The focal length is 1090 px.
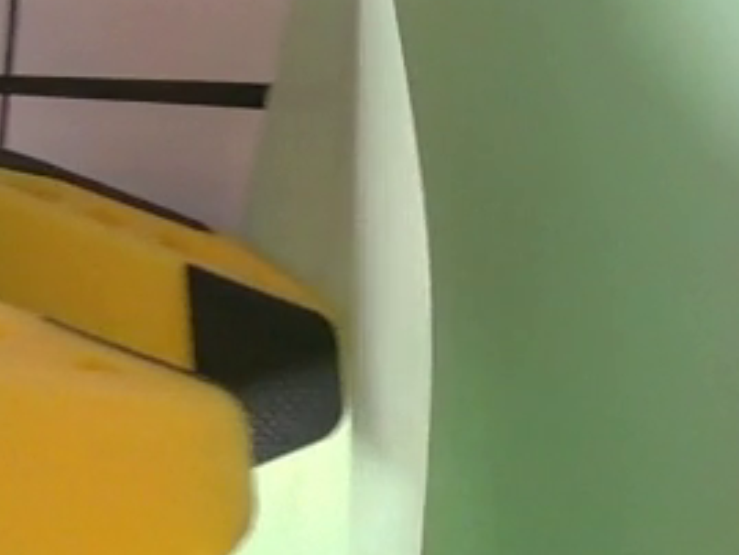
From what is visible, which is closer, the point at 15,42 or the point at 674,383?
the point at 674,383

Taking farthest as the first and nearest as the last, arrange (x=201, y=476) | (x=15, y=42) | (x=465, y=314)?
(x=15, y=42), (x=465, y=314), (x=201, y=476)

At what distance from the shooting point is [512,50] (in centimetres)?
13.0

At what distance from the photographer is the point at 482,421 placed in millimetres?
132

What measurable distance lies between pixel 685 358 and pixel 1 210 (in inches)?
3.50

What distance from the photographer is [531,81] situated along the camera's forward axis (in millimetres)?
128

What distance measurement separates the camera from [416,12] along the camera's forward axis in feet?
0.457

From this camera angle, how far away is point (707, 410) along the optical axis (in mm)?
113

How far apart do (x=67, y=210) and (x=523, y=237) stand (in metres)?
0.061

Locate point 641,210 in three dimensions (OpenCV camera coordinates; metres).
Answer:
(0.030, -0.007, 0.118)

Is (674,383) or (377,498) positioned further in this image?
(377,498)

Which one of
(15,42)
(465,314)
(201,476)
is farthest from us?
(15,42)

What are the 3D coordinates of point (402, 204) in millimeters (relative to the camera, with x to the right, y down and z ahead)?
(4, -9, 139)

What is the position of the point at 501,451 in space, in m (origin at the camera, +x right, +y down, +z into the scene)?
(0.016, 0.021, 0.130)

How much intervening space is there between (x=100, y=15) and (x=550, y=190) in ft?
0.351

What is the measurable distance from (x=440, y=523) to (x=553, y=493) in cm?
1.7

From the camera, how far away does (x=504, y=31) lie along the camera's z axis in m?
0.131

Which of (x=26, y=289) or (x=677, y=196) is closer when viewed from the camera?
(x=677, y=196)

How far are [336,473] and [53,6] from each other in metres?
0.114

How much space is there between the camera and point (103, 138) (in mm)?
196

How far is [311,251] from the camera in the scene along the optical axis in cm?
15.6

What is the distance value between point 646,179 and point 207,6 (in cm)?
8.7

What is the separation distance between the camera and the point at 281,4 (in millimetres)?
162
